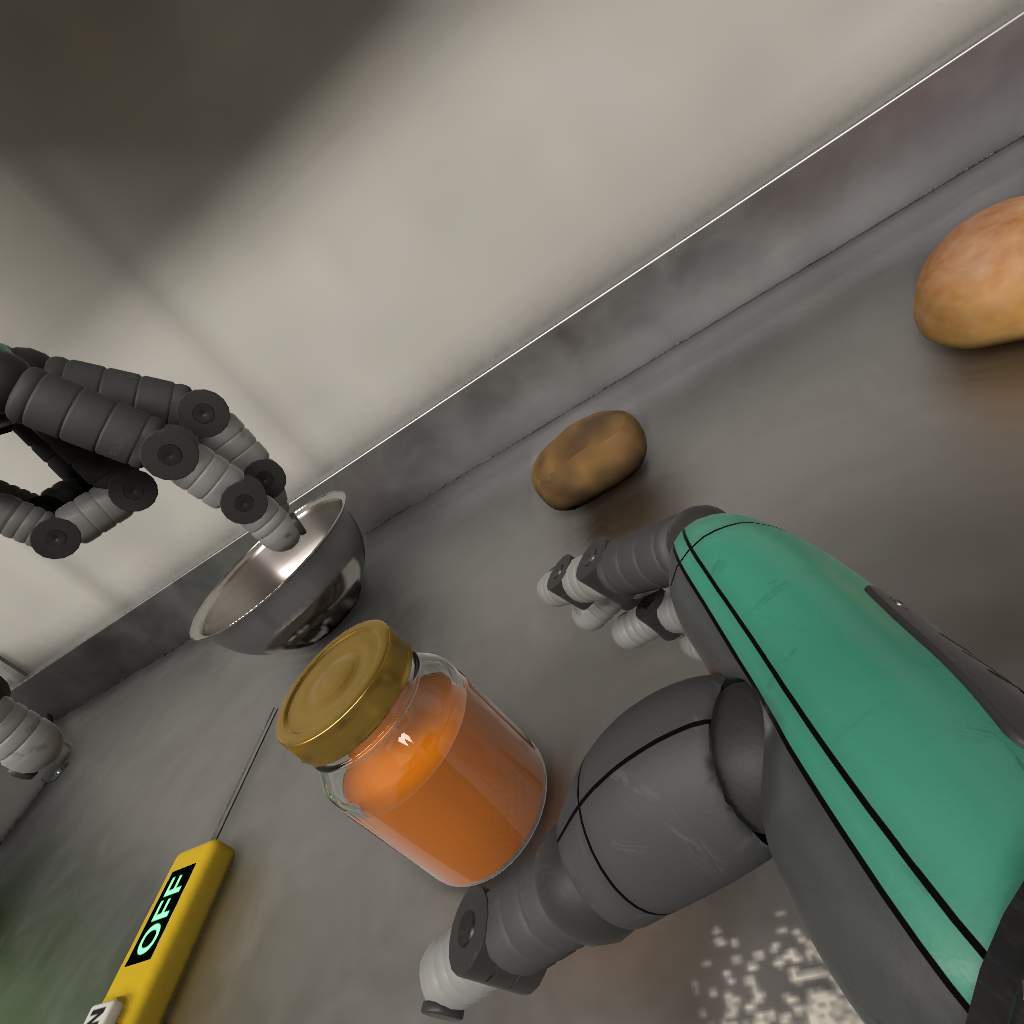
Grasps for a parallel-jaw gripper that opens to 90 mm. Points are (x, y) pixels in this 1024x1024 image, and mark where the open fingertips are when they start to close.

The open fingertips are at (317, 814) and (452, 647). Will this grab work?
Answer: Yes

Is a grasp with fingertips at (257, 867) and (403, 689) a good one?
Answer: No

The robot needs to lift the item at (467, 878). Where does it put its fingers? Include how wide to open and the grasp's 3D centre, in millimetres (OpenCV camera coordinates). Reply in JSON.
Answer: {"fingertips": [[307, 821], [454, 637]], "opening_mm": 90, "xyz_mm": [-52, 87, 247]}

